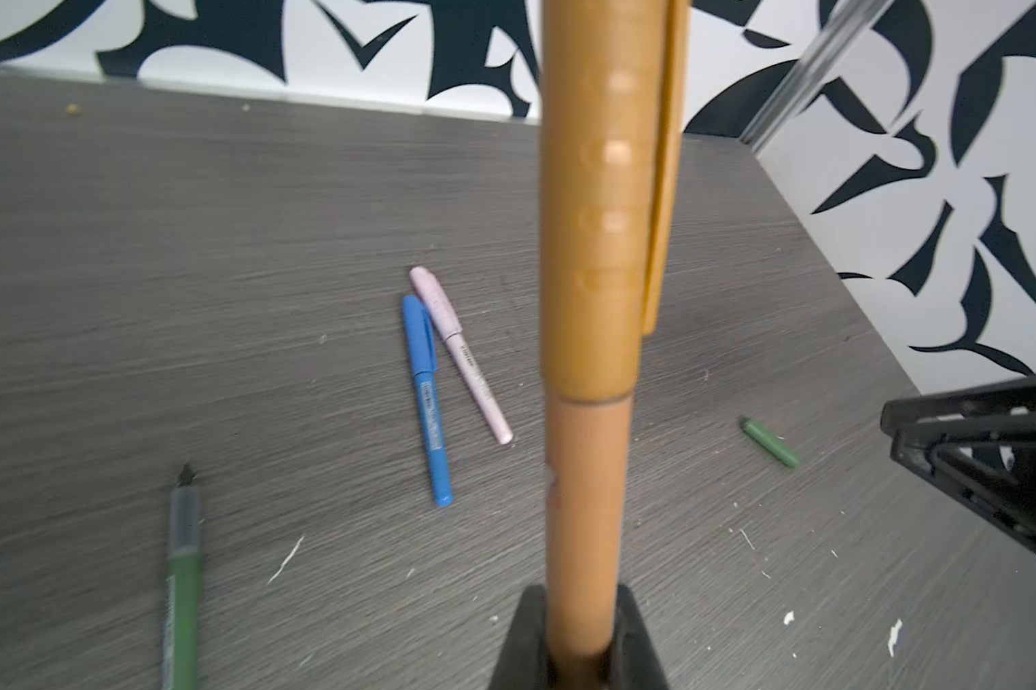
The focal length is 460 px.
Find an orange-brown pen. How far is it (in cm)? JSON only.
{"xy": [617, 11], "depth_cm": 4.1}
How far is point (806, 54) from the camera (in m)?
0.68
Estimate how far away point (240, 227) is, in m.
0.31
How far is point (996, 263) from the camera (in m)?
0.56
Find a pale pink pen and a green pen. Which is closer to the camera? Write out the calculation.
Pale pink pen: at (426, 286), depth ~ 33.7 cm
Green pen: at (753, 428), depth ~ 41.3 cm
Depths: 33.7 < 41.3
Closer: pale pink pen
